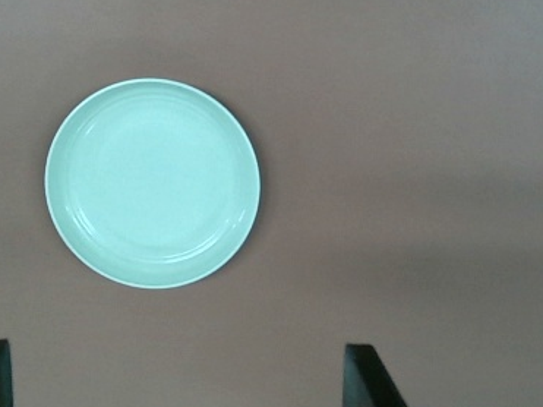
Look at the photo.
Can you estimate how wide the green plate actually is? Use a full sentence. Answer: Side to side, the width of the green plate is about 19.7 centimetres.
